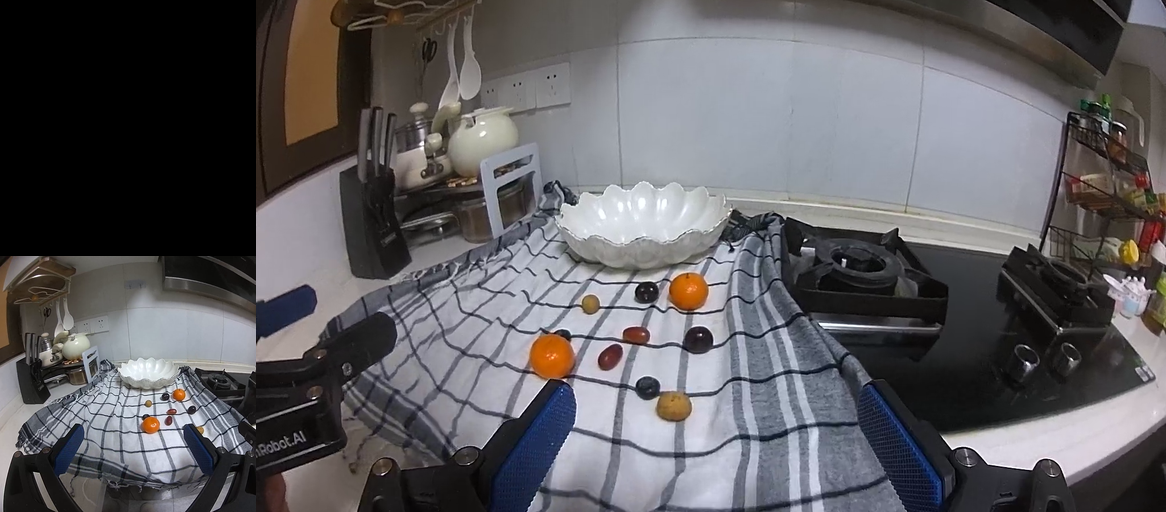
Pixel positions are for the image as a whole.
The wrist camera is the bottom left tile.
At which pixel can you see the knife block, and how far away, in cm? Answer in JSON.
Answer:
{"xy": [31, 382], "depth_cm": 41.1}

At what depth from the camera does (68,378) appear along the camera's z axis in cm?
68.2

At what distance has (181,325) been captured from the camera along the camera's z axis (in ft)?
1.841

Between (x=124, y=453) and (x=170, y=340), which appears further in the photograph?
(x=170, y=340)

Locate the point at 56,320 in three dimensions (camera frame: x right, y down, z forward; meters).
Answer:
(-0.409, -0.366, 0.535)

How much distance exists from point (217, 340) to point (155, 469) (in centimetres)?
75.6

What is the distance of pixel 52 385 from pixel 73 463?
0.582 metres

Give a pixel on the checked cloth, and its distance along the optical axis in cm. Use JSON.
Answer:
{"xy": [103, 413], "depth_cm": 38.2}

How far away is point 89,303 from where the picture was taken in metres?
0.555

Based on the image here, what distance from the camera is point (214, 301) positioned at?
44.5 cm

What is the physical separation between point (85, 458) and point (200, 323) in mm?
785

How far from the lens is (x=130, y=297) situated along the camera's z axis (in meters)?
0.526

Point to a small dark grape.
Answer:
(145,417)

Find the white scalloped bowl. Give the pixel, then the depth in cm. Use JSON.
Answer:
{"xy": [148, 374], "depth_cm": 61.0}

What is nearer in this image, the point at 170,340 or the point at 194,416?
the point at 194,416

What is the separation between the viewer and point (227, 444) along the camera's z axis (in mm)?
202

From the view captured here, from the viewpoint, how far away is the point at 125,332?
0.623 metres

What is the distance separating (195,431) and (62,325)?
2.293 ft

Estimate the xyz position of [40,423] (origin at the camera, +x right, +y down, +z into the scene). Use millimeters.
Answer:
(-331, 141, 351)

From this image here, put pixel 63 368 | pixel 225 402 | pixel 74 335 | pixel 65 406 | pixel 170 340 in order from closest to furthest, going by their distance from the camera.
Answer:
pixel 225 402 < pixel 65 406 < pixel 74 335 < pixel 63 368 < pixel 170 340

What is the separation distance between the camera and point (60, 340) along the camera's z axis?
52.8 cm
